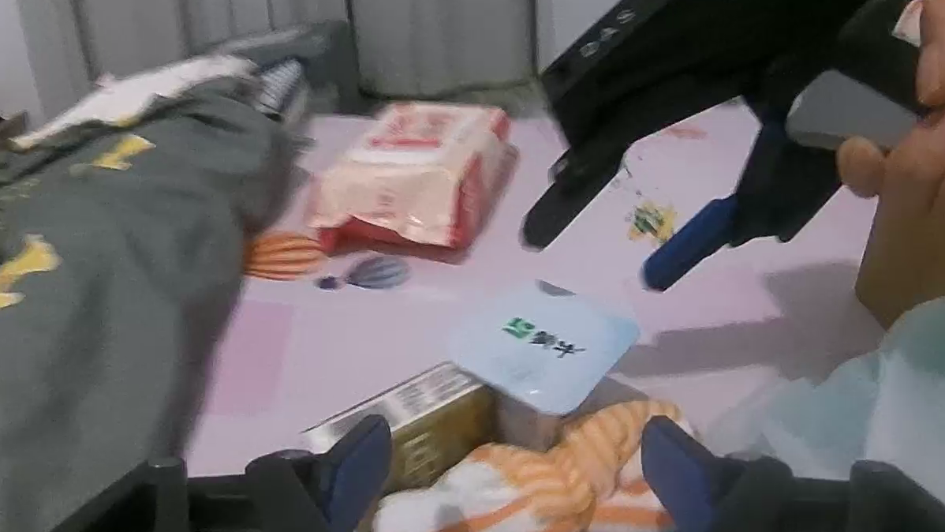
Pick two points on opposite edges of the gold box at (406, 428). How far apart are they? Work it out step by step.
Real span ≈ 3.9 cm
Edge pixels: (387, 390), (432, 481)
Span in pixels = √((432 − 387)² + (481 − 390)²) = 102 px
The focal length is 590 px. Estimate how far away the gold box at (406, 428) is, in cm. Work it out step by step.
Distance = focal length × real span / span in pixels = 590 × 3.9 / 102 = 22.6 cm
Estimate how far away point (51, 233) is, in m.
0.267
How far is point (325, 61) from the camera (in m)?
1.586
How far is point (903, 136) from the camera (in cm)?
13.6
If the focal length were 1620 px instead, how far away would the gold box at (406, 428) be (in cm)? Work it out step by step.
Distance = focal length × real span / span in pixels = 1620 × 3.9 / 102 = 61.9 cm
